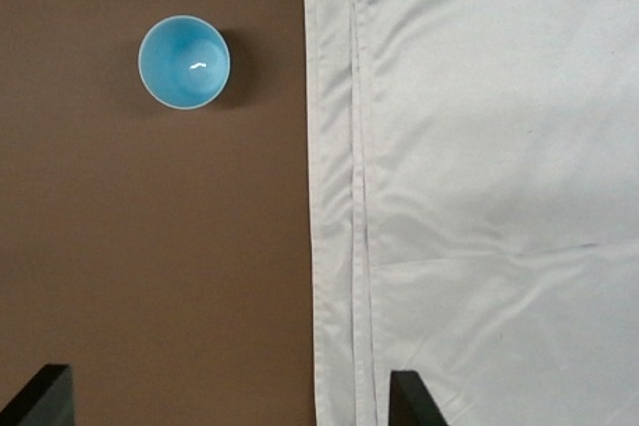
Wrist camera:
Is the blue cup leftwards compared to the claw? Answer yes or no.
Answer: yes
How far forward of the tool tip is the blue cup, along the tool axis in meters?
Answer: 0.377 m
